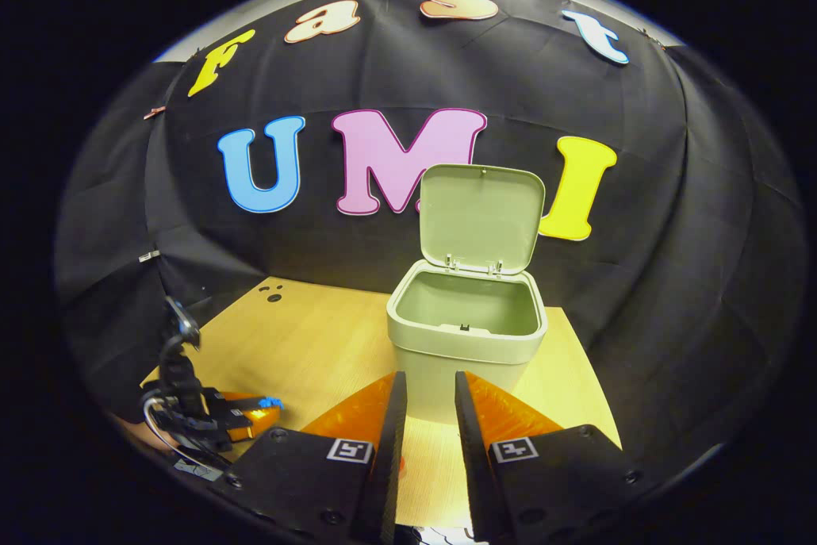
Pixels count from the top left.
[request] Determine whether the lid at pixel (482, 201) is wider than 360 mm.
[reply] no
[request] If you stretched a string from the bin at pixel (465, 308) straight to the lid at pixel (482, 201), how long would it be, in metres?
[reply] roughly 0.233 m
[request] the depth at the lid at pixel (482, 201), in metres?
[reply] roughly 0.364 m
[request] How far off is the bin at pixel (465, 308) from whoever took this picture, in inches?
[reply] roughly 18.9 in
